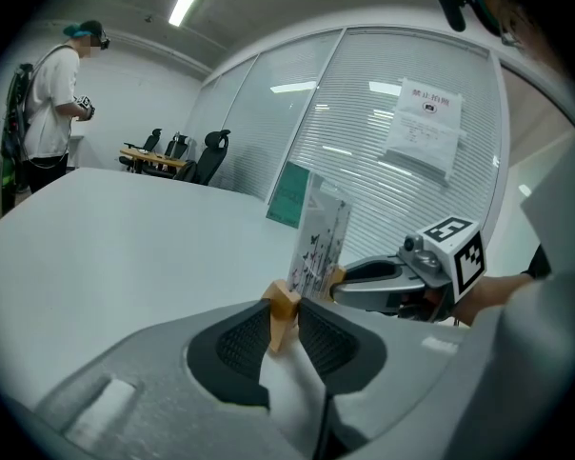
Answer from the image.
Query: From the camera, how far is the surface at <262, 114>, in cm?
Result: 101.3 cm
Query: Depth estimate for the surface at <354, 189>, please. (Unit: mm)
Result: 643 mm
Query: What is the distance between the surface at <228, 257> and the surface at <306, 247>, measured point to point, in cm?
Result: 20.8 cm
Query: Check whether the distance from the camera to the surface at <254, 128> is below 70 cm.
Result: no
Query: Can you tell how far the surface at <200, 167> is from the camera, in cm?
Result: 106.2 cm
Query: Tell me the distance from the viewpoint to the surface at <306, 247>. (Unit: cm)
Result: 11.4 cm
